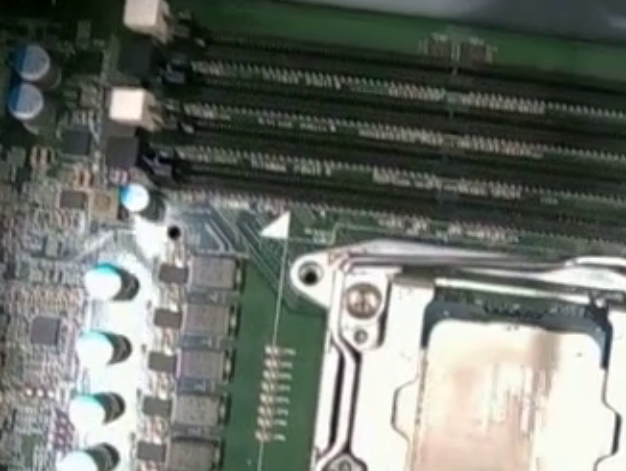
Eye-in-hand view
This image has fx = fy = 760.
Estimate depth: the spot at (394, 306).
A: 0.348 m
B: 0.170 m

B

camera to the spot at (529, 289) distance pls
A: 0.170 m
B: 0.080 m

A

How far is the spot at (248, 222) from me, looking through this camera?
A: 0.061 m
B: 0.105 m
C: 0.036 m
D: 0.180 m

D

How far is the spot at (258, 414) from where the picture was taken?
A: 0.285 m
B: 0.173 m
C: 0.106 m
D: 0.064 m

B

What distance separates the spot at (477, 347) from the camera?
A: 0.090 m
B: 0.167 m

B

